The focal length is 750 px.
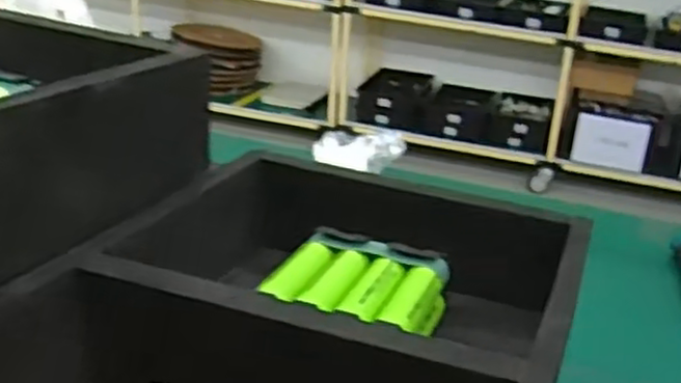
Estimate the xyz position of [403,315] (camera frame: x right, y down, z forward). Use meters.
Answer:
(0.050, 0.098, 0.594)

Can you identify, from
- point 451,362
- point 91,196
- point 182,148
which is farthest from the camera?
point 182,148

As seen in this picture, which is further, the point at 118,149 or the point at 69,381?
the point at 118,149

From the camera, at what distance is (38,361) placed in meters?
0.546

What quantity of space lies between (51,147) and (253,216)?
24.7 centimetres

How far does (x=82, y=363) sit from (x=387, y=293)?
23.2 cm

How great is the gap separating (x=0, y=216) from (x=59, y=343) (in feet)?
0.311

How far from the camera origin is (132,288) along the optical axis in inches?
21.88

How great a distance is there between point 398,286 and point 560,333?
6.88 inches

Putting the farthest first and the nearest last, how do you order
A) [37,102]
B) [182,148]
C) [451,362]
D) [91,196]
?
[182,148], [91,196], [37,102], [451,362]

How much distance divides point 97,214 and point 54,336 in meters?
0.111

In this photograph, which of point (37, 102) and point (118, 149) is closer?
point (37, 102)

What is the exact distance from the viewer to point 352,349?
0.525 metres

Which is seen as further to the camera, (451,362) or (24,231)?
(24,231)

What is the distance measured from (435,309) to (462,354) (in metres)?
0.179

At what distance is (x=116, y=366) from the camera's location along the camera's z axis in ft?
1.862

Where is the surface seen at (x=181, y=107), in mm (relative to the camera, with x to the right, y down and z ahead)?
(-136, -72, 695)

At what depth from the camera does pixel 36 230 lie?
56.8 cm

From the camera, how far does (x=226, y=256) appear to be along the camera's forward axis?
76.2cm

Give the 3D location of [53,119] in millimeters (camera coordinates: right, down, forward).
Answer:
(-192, -47, 556)

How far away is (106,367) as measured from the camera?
22.45 inches

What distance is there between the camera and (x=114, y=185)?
635 millimetres

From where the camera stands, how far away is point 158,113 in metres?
0.664
